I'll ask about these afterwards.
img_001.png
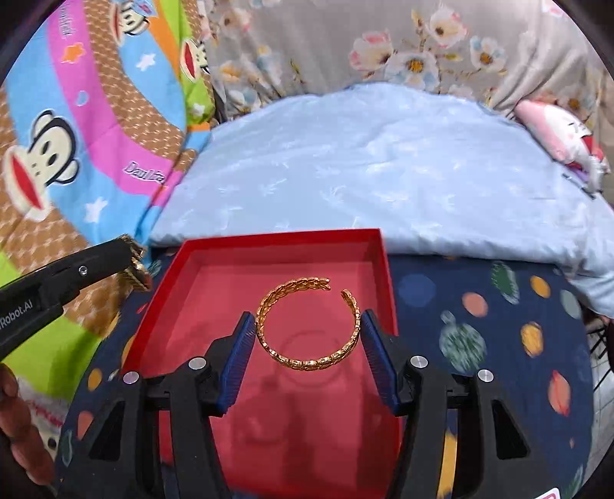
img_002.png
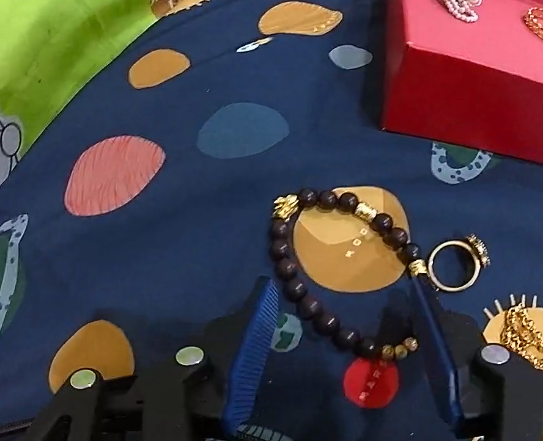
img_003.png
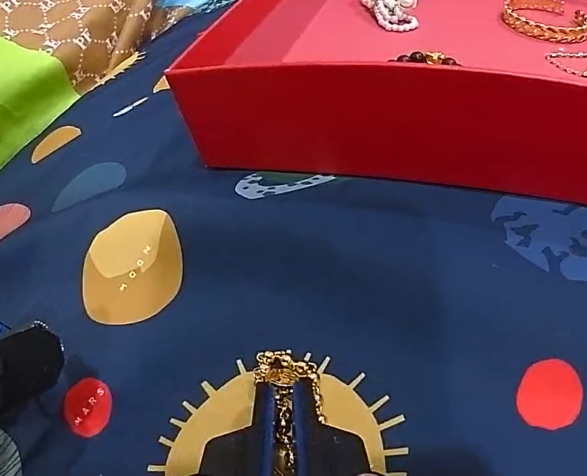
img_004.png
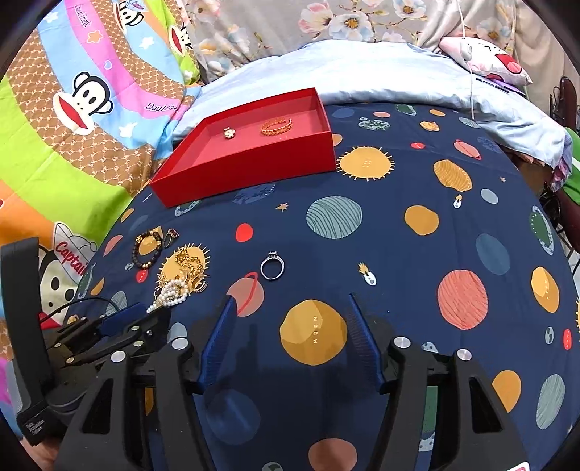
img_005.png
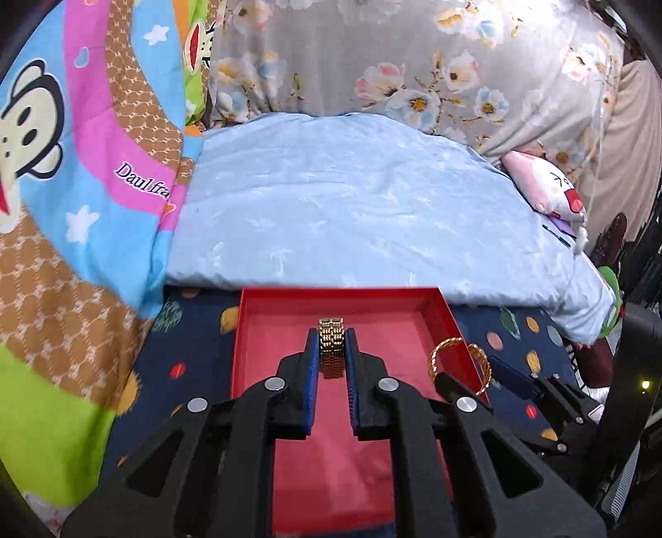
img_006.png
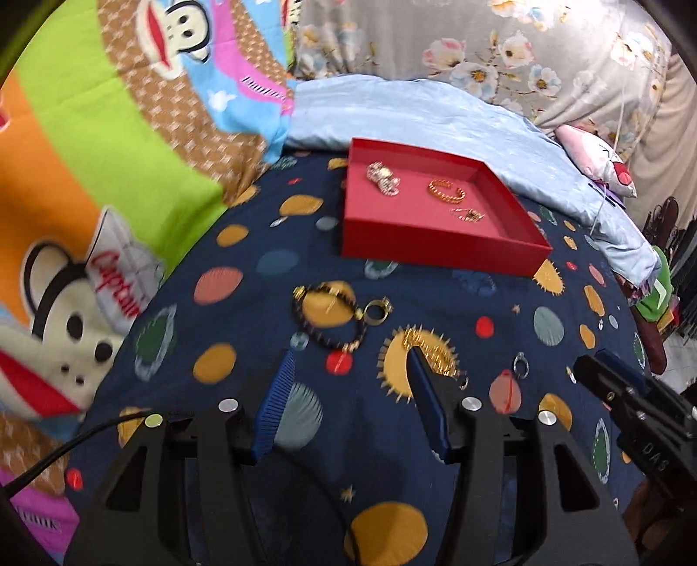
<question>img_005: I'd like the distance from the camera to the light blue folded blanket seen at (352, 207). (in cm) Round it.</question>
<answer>Its depth is about 44 cm.</answer>
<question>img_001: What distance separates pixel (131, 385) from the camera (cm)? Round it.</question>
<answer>5 cm.</answer>
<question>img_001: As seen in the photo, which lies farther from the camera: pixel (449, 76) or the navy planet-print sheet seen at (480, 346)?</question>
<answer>Pixel (449, 76) is more distant.</answer>
